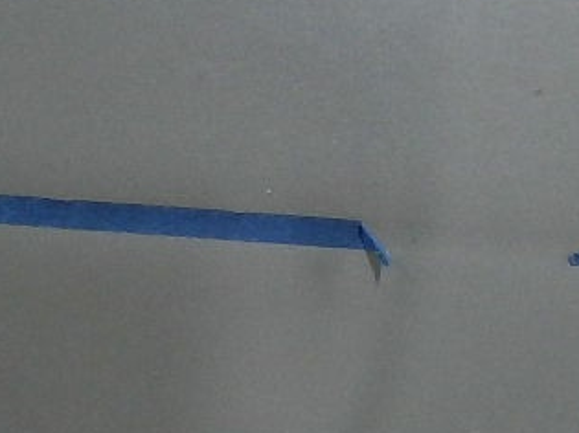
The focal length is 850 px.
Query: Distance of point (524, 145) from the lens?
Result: Point (524, 145) sits 296 millimetres from the camera.
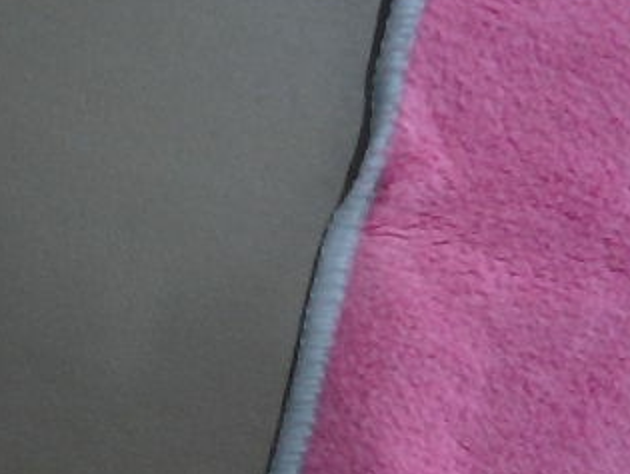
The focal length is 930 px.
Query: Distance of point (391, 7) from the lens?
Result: Point (391, 7) sits 188 millimetres from the camera.
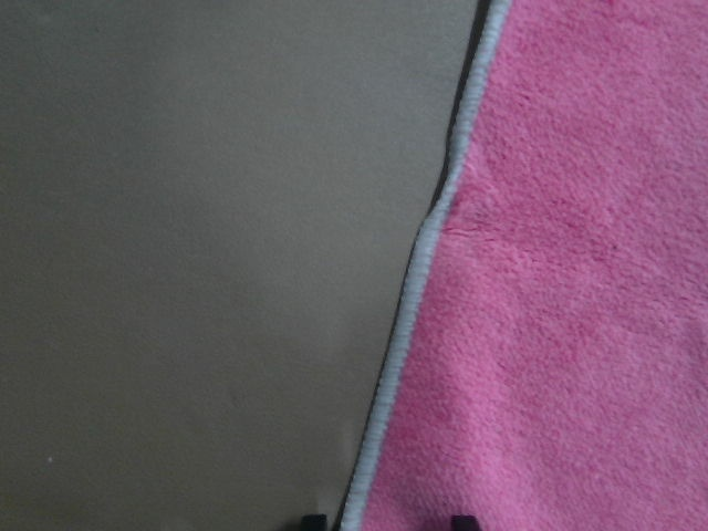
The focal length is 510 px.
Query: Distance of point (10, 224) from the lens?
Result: Point (10, 224) sits 144 millimetres from the camera.
